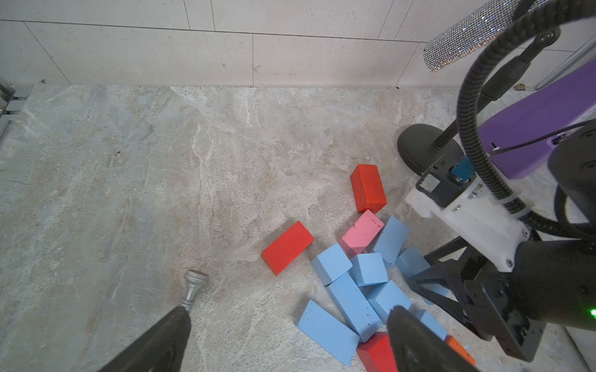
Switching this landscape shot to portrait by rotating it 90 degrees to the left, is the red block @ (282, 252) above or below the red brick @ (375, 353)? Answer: Below.
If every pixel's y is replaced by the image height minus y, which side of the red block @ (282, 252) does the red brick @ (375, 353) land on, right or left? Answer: Right.
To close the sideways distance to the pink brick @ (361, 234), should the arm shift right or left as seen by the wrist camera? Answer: Right.
